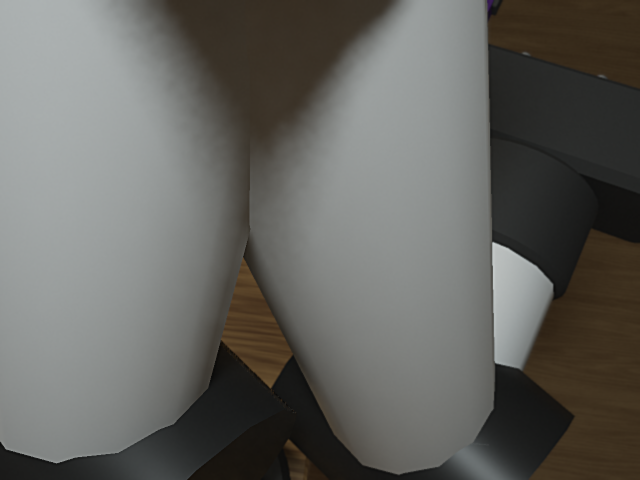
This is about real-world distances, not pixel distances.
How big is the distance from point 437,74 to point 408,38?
11mm

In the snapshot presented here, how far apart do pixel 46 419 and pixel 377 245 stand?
86 mm

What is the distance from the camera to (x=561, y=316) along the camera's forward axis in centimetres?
129.3

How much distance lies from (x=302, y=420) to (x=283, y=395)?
1.2cm

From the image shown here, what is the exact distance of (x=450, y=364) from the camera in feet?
0.703

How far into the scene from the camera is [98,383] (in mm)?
167

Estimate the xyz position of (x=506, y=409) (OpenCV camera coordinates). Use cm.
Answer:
(6.6, 6.0, 28.1)

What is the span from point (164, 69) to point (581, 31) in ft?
5.244

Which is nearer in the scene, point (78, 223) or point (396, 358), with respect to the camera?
point (78, 223)

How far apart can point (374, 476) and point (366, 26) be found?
0.207m

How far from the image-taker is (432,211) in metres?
0.155

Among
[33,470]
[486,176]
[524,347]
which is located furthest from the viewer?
[524,347]

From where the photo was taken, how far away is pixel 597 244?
135.2cm

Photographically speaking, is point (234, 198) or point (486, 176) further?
point (486, 176)

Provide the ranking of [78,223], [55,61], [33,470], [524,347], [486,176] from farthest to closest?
[524,347] → [33,470] → [486,176] → [78,223] → [55,61]

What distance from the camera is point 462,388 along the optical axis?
0.231 m

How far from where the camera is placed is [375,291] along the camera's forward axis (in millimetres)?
171

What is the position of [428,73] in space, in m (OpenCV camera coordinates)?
(0.017, -0.027, 0.126)

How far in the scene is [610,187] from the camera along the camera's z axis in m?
0.321

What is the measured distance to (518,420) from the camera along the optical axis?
279 mm

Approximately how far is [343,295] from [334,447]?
13.6cm

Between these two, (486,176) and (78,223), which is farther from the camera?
(486,176)

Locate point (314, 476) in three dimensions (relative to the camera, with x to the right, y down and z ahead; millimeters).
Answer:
(-8, 354, 1179)
